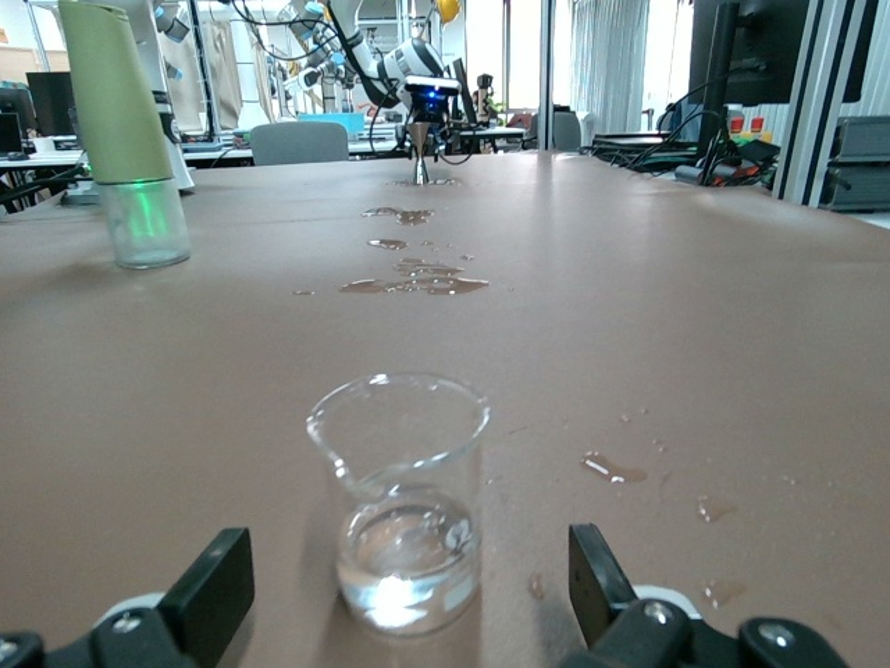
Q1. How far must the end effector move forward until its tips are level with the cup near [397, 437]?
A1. roughly 0.8 cm

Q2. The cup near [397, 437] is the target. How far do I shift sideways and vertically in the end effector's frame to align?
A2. 0.5 cm to the left; 2.7 cm up

